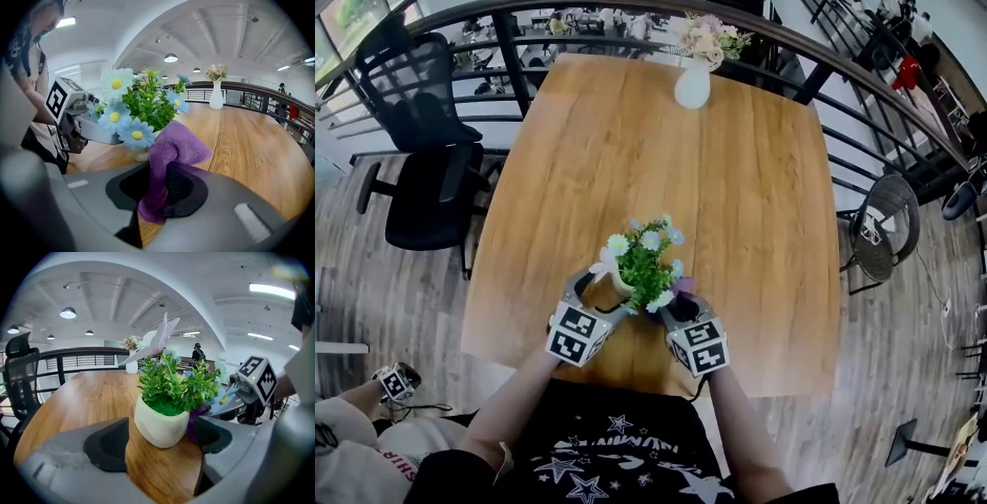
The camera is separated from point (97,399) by 22.1 centimetres.
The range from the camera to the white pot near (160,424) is 10.8 centimetres.
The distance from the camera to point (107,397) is 24.7 centimetres.
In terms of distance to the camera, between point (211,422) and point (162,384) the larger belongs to point (162,384).
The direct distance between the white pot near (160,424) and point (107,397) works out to 24.4 centimetres.
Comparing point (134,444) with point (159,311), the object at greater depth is point (159,311).
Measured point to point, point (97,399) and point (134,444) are 21.7 centimetres apart.
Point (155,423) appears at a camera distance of 11.0 centimetres.
